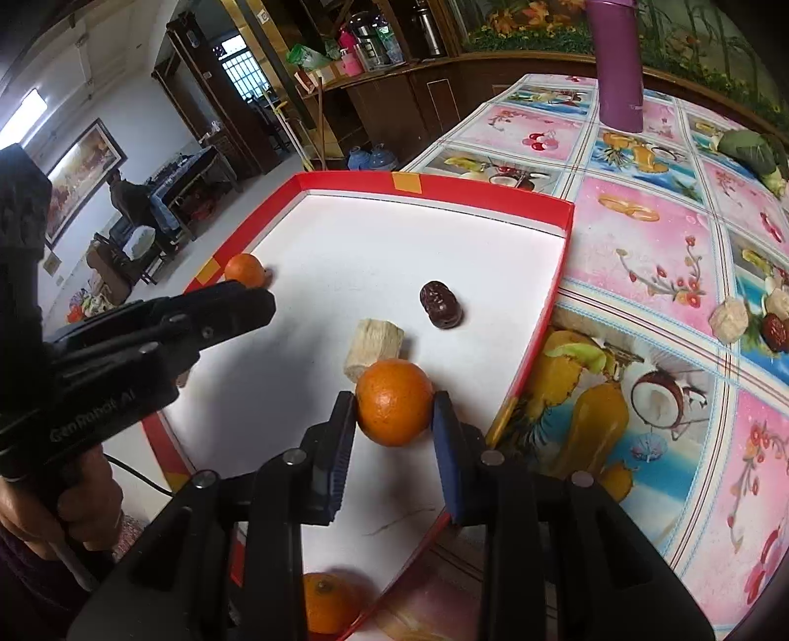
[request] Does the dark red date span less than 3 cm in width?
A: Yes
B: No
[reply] A
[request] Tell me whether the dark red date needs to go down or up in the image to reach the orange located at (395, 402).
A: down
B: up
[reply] A
